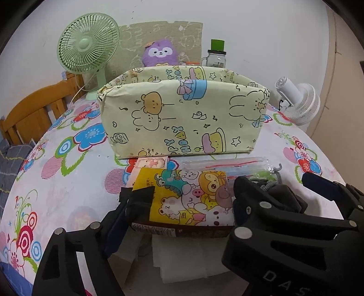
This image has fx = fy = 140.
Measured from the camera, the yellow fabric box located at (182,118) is 5.7 in away.
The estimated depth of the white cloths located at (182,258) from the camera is 3.6 in.
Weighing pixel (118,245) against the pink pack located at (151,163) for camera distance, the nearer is pixel (118,245).
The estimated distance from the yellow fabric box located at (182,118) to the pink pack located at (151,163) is 2.5 in.
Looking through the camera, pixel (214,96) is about 5.2 in away.
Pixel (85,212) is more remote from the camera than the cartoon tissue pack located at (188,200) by 1.2 in.
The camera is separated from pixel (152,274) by 3.1 in.
